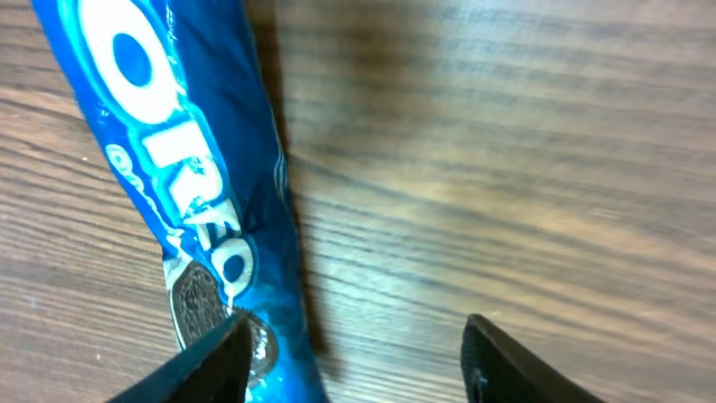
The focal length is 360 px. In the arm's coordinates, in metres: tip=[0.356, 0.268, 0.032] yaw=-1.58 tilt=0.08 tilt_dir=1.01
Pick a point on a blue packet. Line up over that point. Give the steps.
Blue packet: at (158, 59)
Going straight down, the gripper lands at: (362, 251)
Gap right in the image ≈ -0.045 m
Gap up in the image ≈ 0.067 m
Image right, in the arm's axes = (cos(yaw), sin(yaw)) = (cos(-1.58), sin(-1.58)) = (-0.009, -1.000)
Image up, in the arm's axes = (-sin(yaw), cos(yaw)) = (1.000, -0.009)
Move = gap right × image right + gap up × image up = -0.045 × (-0.009, -1.000) + 0.067 × (1.000, -0.009) = (0.067, 0.044) m
Goal = tip + move = (0.356, 0.268) + (0.067, 0.044) = (0.423, 0.312) m
Length of the move = √(0.067² + 0.044²) = 0.080 m
Lined up before the move (within 0.02 m)? 0.080 ≥ 0.02, so no
